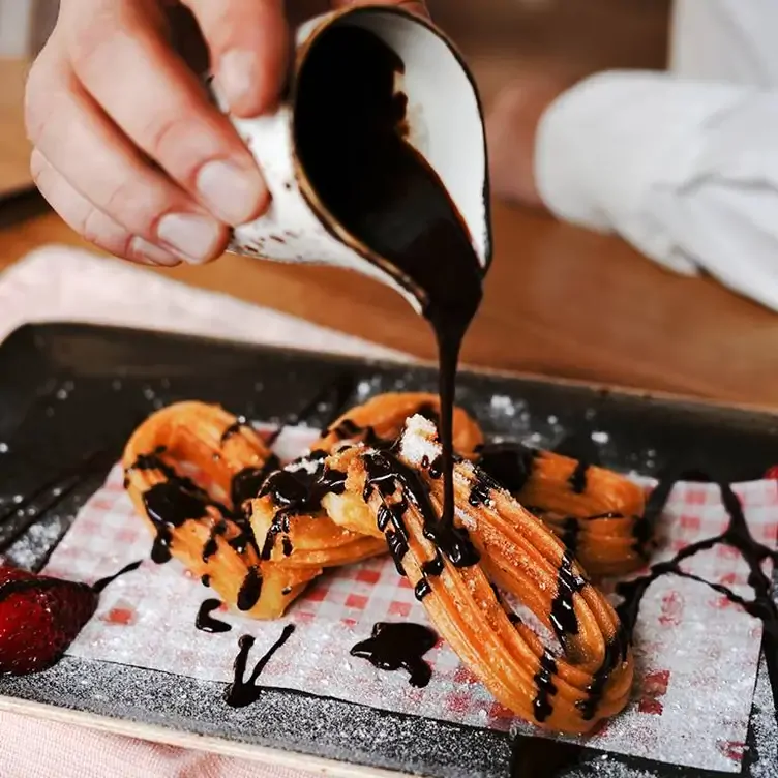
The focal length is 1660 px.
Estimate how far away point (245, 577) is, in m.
0.474
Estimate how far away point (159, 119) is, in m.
0.368
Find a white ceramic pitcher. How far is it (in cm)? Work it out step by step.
Position in the image: (427, 132)
Edges: (262, 257), (462, 62)
Apparent size = √((462 − 262)² + (257 − 62)²) = 279 px
True size ≈ 6.3 cm
Depth = focal length × true size ÷ apparent size = 1660 × 6.3 ÷ 279 = 37.5 cm
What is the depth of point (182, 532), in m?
0.491
